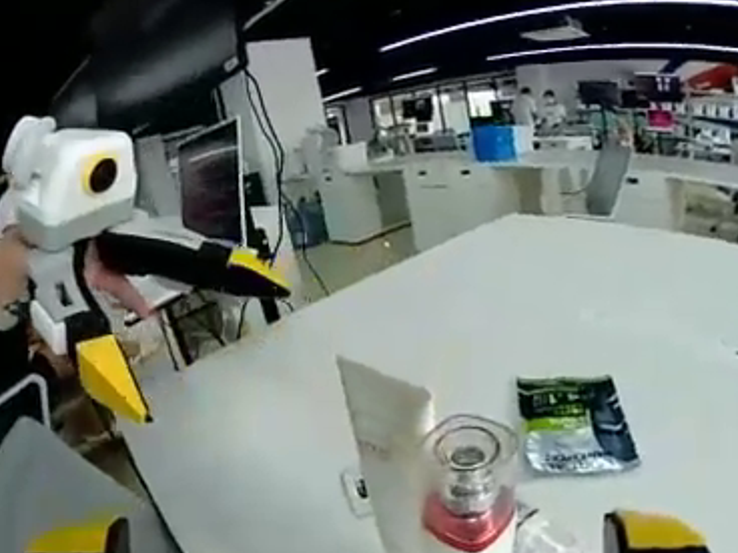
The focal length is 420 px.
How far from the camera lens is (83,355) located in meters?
0.160

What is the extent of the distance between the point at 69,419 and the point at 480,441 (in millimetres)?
1774

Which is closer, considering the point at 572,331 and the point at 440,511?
the point at 440,511

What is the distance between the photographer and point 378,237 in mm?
3962

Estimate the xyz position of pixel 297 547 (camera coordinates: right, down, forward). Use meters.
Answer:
(-0.059, 0.220, 0.289)

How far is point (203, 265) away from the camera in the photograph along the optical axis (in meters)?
0.262

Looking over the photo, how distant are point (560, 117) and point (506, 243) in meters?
4.573

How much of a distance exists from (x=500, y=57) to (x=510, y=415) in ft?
18.642

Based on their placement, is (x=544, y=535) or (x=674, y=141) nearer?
(x=544, y=535)

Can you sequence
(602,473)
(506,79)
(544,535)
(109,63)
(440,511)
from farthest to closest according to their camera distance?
(506,79) > (109,63) > (602,473) > (544,535) > (440,511)

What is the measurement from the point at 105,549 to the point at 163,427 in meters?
0.490

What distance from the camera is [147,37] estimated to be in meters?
0.612

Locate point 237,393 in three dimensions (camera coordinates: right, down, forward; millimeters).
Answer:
(-180, 157, 541)

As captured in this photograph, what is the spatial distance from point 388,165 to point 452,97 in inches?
97.01

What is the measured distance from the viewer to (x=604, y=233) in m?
0.925

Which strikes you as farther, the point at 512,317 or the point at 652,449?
the point at 512,317

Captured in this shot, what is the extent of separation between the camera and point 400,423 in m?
0.180

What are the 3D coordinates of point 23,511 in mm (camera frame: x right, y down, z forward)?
(-257, 161, 194)

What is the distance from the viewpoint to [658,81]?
3.285m

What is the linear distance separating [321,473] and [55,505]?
252 millimetres

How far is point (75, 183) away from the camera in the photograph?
7.63 inches

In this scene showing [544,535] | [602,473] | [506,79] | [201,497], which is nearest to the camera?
[544,535]

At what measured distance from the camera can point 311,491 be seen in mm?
351
